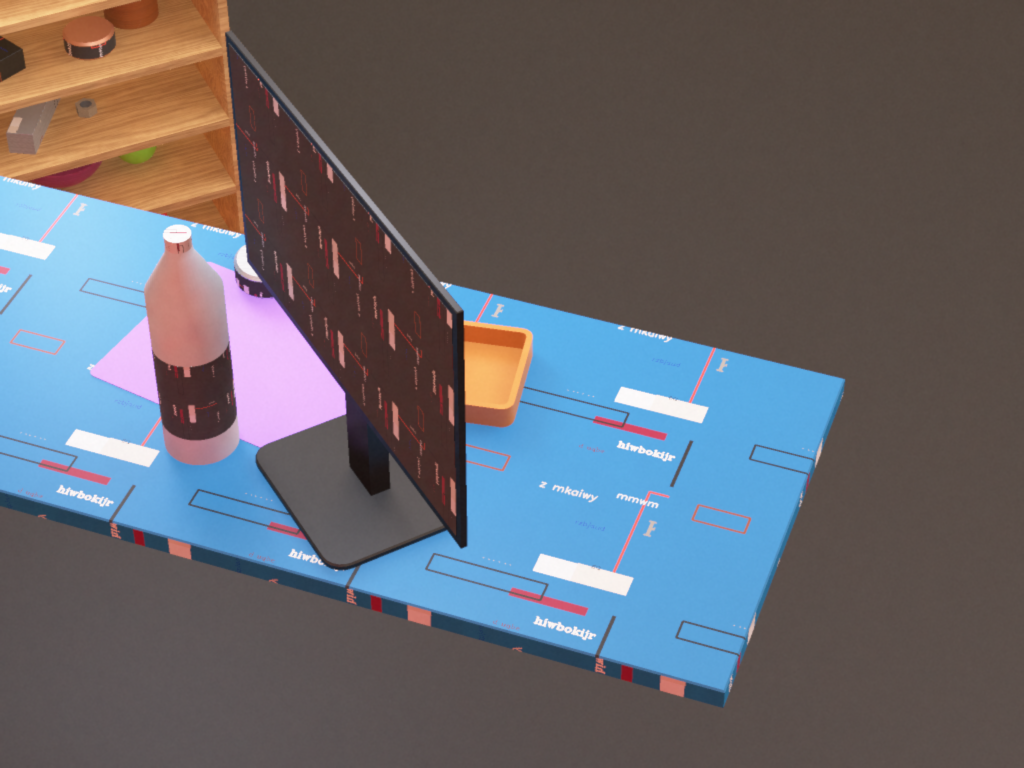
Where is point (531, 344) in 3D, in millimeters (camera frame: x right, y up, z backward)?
(24, 48, -2877)

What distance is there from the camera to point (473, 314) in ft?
9.697

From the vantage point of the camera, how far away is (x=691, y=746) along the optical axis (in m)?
3.443

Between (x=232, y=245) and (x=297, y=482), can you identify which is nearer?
(x=297, y=482)

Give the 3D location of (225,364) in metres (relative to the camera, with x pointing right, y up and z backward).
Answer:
(-0.324, 0.022, -2.687)

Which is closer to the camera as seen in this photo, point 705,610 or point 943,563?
point 705,610

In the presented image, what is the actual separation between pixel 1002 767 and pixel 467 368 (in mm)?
1090

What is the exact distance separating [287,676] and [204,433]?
0.894 metres

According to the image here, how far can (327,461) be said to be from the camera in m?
2.751

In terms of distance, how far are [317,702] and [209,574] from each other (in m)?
0.312

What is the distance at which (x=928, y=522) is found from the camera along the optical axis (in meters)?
3.770

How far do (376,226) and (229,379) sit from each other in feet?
1.406

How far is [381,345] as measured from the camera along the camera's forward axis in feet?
8.087

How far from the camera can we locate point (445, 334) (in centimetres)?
228.5

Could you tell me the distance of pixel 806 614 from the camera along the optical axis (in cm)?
362.9

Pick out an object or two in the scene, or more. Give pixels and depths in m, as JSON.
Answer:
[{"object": "monitor", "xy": [357, 337], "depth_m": 2.526}]

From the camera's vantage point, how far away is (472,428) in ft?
9.211

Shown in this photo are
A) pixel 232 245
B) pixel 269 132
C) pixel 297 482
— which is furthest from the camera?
pixel 232 245
